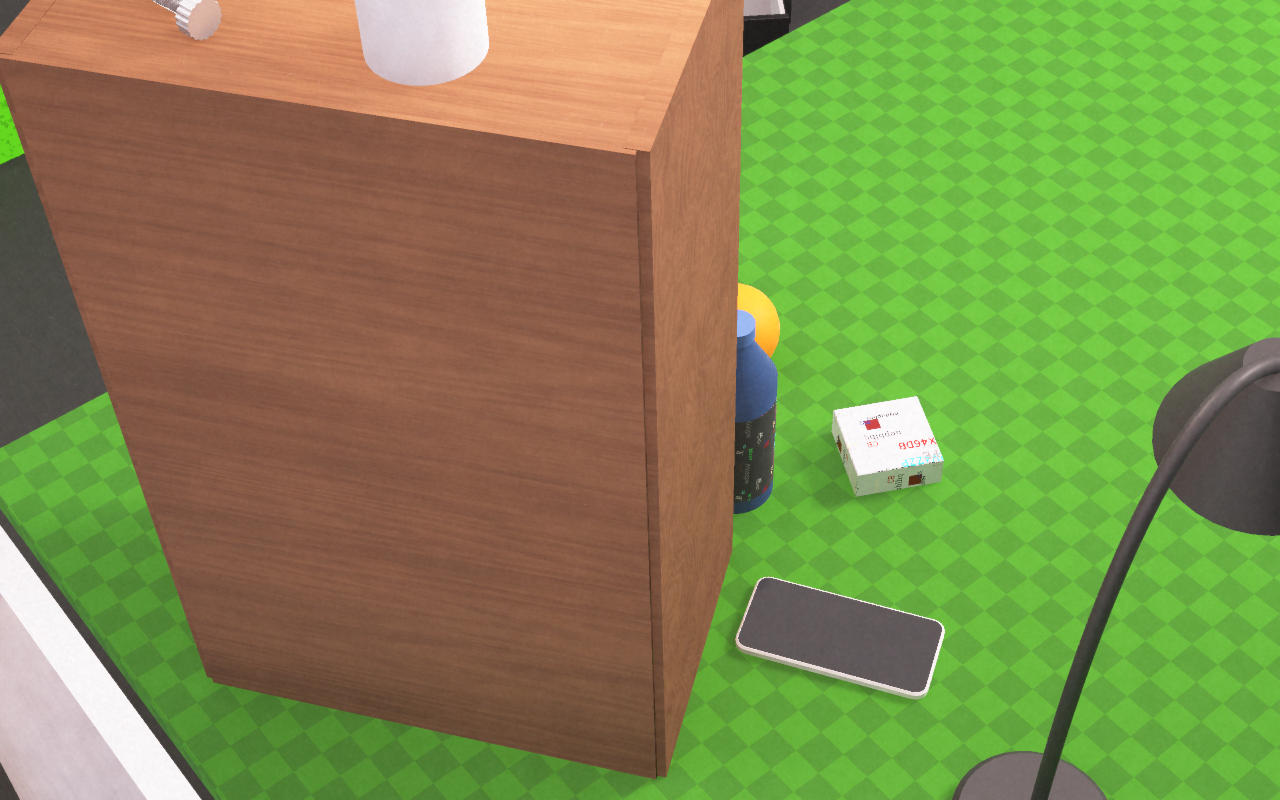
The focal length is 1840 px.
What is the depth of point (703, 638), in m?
1.437
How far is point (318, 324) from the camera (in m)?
1.090
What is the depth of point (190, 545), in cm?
130.3
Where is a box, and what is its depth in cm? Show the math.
Pixel: (887, 446)
Opposite edges: (840, 454), (933, 438)
Apparent size = sqrt((933 - 840)^2 + (454 - 438)^2) = 94 px
Actual size: about 8.1 cm
Distance = focal length * actual size / apparent size = 1840 * 8.1 / 94 = 158.6 cm
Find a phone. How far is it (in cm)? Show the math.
Pixel: (841, 637)
Opposite edges: (746, 611), (935, 662)
Apparent size = sqrt((935 - 746)^2 + (662 - 611)^2) = 196 px
Actual size: about 15.3 cm
Distance = focal length * actual size / apparent size = 1840 * 15.3 / 196 = 143.6 cm
